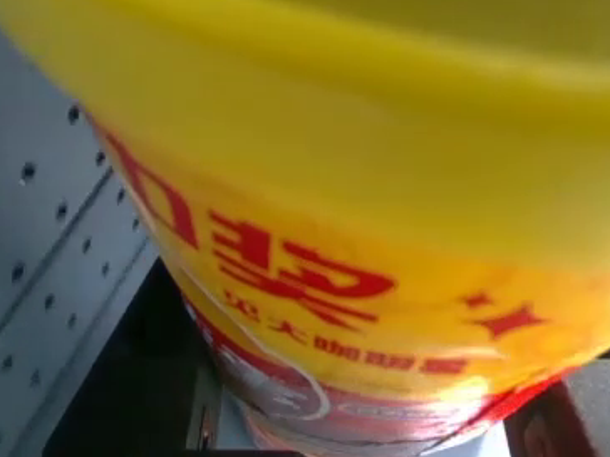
[request] Please determine how far apart the surface at [27, 139] and the surface at [34, 303] are.
[reply] about 6.3 centimeters
[request] Say the depth of the surface at [34, 303].
[reply] about 19.8 centimeters
[request] Tell me the distance between the camera and the surface at [129, 245].
[reply] about 24.6 centimeters
[request] Checking: how far is the surface at [67, 297] from my camera right now?
[reply] about 21.5 centimeters
[request] Please determine how far apart the surface at [129, 245] and the surface at [51, 201] are.
[reply] about 6.1 centimeters
[request] Distance of the surface at [10, 347] relative to the surface at [67, 215]?
[reply] about 5.0 centimeters
[request] Is the camera closer to the surface at [27, 139] than to the surface at [67, 215]?
[reply] yes
